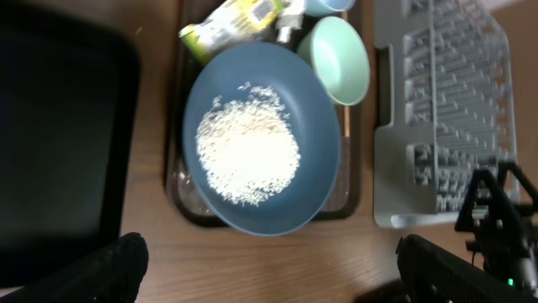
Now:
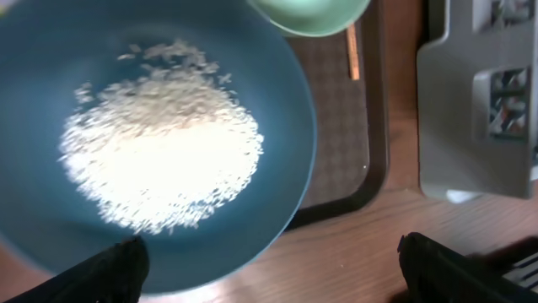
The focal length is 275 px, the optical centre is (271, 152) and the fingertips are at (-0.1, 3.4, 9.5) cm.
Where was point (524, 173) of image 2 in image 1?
[434, 202]
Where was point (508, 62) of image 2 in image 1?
[423, 141]
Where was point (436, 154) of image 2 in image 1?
[384, 192]
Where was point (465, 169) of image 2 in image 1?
[402, 200]
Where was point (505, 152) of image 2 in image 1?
[423, 191]
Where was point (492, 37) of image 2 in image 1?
[414, 128]
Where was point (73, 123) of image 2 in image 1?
[207, 117]
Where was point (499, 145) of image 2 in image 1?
[420, 186]
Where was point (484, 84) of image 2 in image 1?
[411, 151]
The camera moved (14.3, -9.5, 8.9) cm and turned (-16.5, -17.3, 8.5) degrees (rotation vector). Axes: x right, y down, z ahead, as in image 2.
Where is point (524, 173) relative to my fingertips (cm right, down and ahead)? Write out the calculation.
In image 1: (434, 202)
Lens distortion: small
Corrected for the turn = (434, 202) rotated by (16.5, 17.3, -8.5) degrees = (578, 85)
Disparity in y = 85 - 173 = -88 px
Pixels from centre = 85 - 152 = -67 px
Depth = (focal length * move down - pixels from centre * move ahead) / disparity = (275 * (-9.5) - (-67) * 8.9) / (-88) = (-2612.5 - (-596.3)) / (-88) = -2016.2 / (-88) = 22.9 cm
Right of the camera ≈ 21.4 cm
Down from the camera ≈ 1.7 cm
From the fingertips = (right, down, depth) - fingertips = (21.4, 1.7, 22.9) - (-0.1, 3.4, 9.5) = (21.5, -1.7, 13.4) cm
Between the fingers? no
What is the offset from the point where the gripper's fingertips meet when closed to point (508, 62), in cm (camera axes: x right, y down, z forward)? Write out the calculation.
In image 1: (423, 141)
Lens distortion: small
Corrected for the turn = (423, 141) rotated by (16.5, 17.3, -8.5) degrees = (567, 4)
Disparity in x = 567 - 508 = 59 px
Pixels from centre = 567 - 271 = 296 px
Depth = (focal length * move right - pixels from centre * move ahead) / disparity = (275 * 14.3 - 296 * 8.9) / 59 = (3932.5 - 2634.4) / 59 = 1298.1 / 59 = 22.0 cm
Right of the camera ≈ 19.3 cm
Down from the camera ≈ -7.3 cm
From the fingertips = (right, down, depth) - fingertips = (19.3, -7.3, 22.0) - (-0.1, 3.4, 9.5) = (19.4, -10.7, 12.5) cm
Between the fingers? no
